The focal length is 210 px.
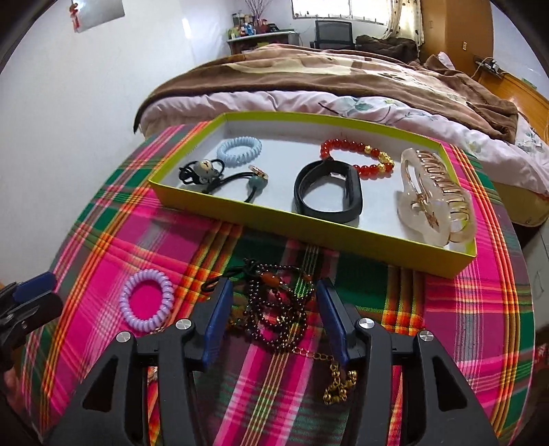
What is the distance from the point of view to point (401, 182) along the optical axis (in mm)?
176

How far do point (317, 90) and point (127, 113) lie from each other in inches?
50.44

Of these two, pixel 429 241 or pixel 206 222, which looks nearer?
pixel 429 241

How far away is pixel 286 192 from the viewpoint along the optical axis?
18.2 cm

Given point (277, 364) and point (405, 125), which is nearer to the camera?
point (277, 364)

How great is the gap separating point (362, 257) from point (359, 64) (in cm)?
117.9

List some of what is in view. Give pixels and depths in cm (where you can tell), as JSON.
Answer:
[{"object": "gold chain", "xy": [338, 381]}, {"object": "plaid tablecloth", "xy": [474, 329]}, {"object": "dark bead necklace", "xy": [275, 309]}, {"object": "purple coil hair tie", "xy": [147, 302]}, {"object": "yellow-green tray", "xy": [343, 240], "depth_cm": 12.9}]

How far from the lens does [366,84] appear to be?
21.63 inches

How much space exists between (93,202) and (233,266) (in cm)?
27.1

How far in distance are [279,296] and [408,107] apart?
60.5 cm

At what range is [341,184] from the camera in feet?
0.590

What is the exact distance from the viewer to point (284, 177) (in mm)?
196

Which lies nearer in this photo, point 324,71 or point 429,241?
point 429,241

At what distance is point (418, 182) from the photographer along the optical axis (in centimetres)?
14.2

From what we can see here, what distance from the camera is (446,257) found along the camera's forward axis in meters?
0.099

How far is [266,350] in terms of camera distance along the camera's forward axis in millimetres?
111

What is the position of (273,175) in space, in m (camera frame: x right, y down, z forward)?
(0.001, -0.053, 0.200)

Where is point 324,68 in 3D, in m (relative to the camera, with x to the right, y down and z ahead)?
(0.220, -0.700, 0.694)
